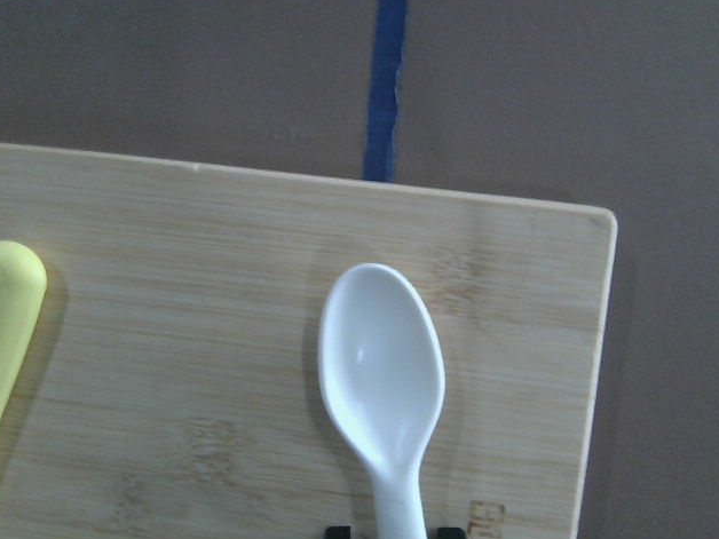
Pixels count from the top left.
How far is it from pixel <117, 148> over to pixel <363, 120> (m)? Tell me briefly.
From pixel <117, 148> to pixel <363, 120> it is 0.078 m.

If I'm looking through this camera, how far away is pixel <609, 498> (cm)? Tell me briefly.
The range from the camera to pixel <609, 498> is 16.2 cm.

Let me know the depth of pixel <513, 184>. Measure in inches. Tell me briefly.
Pixel <513, 184> lies at roughly 6.4 in from the camera.

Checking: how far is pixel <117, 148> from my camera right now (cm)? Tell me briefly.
From the lens, pixel <117, 148> is about 16.8 cm away.

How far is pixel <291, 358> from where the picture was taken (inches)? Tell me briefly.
In this image, the depth of pixel <291, 358> is roughly 6.0 in.

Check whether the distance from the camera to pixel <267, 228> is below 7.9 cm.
no

